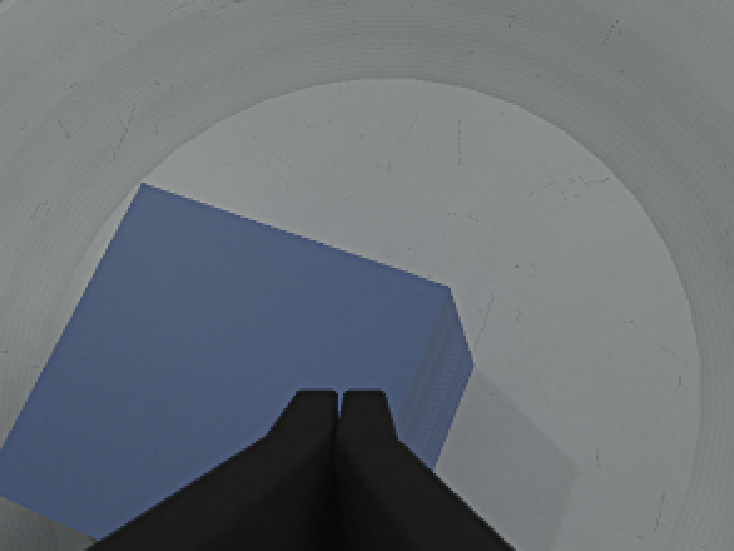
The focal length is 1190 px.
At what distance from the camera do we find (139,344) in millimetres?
203

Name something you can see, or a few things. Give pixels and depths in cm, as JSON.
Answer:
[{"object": "plate", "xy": [507, 146], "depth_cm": 25.5}, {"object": "block", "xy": [219, 359], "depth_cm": 20.0}]

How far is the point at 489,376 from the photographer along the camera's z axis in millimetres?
238

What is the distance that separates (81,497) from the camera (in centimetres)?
19.6

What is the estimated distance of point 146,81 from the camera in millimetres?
270

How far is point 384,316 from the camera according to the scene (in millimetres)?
197
